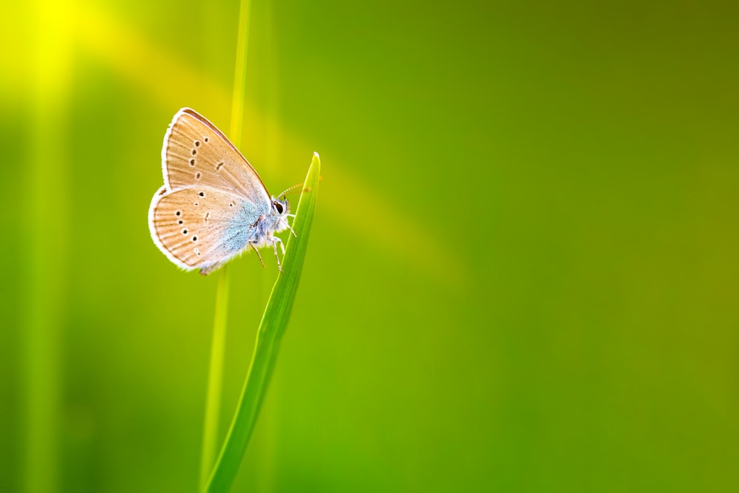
Q1. How far away does the butterfly at <210, 199> sit from the point where this was shot (cm)?
A1. 9.1 cm.

